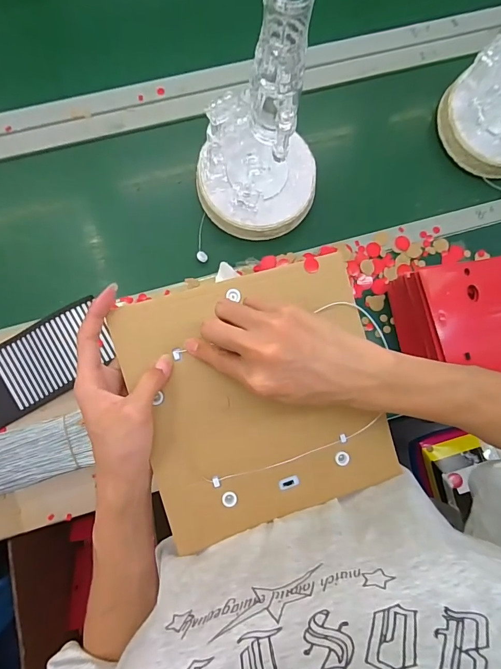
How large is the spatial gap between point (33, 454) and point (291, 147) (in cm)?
67.9

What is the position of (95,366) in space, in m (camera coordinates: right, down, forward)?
(-0.125, 0.029, 0.309)

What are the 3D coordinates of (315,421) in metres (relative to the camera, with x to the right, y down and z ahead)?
(0.061, 0.084, 0.345)

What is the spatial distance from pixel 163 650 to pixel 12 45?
3.827 feet

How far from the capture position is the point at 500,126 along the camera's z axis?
0.76 meters

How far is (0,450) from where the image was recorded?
0.59 m

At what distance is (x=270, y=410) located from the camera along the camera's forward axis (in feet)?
1.11

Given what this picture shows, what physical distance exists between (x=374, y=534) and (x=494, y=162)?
77.8cm

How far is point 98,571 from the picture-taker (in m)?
0.31

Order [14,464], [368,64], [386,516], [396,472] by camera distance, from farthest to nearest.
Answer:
[368,64]
[14,464]
[396,472]
[386,516]

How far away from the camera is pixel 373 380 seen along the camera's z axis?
0.28 meters

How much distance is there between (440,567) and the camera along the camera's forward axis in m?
0.20

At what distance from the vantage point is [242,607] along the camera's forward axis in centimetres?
20.6

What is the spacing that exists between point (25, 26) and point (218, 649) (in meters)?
1.17

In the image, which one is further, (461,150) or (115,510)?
(461,150)

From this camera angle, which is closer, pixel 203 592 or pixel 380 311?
pixel 203 592

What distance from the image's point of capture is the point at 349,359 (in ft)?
0.90

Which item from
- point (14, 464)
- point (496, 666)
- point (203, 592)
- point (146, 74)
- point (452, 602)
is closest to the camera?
point (496, 666)

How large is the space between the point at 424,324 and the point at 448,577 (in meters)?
0.48

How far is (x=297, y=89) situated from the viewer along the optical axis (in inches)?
20.41

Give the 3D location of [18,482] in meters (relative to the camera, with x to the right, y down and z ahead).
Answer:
(-0.367, 0.238, 0.581)

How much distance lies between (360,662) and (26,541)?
0.97 metres

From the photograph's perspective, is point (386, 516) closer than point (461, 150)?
Yes
